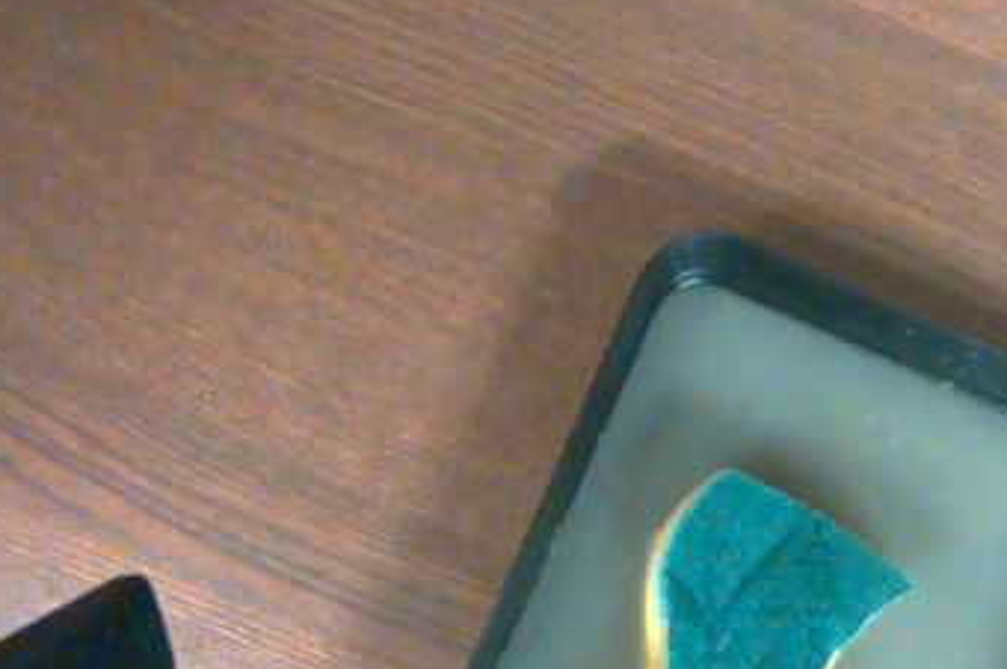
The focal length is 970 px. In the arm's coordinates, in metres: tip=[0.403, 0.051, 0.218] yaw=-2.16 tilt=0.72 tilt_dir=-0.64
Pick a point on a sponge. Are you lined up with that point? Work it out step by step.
Sponge: at (768, 584)
Going straight down, the gripper lands at: (610, 568)
Offset right in the image ≈ 0.045 m
Offset up in the image ≈ -0.003 m
Image right, in the arm's axes = (cos(yaw), sin(yaw)) = (cos(-2.16), sin(-2.16)) = (-0.556, -0.831)
Image up, in the arm's axes = (-sin(yaw), cos(yaw)) = (0.831, -0.556)
Move = offset right × image right + offset up × image up = 0.045 × (-0.556, -0.831) + (-0.003) × (0.831, -0.556) = (-0.028, -0.036) m
Goal = tip + move = (0.403, 0.051) + (-0.028, -0.036) = (0.375, 0.015) m
Distance to move = √((-0.028)² + (-0.036)²) = 0.046 m
Lined up (within 0.02 m)? 0.046 ≥ 0.02, so no
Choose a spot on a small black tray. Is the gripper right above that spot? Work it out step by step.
Small black tray: at (715, 259)
Going straight down, the gripper lands at: (610, 568)
Offset right in the image ≈ 0.033 m
Offset up in the image ≈ 0.102 m
Image right, in the arm's axes = (cos(yaw), sin(yaw)) = (cos(-2.16), sin(-2.16)) = (-0.556, -0.831)
Image up, in the arm's axes = (-sin(yaw), cos(yaw)) = (0.831, -0.556)
Move = offset right × image right + offset up × image up = 0.033 × (-0.556, -0.831) + 0.102 × (0.831, -0.556) = (0.066, -0.084) m
Goal = tip + move = (0.403, 0.051) + (0.066, -0.084) = (0.469, -0.033) m
Distance to move = √(0.066² + (-0.084)²) = 0.107 m
Lined up (within 0.02 m)? 0.107 ≥ 0.02, so no
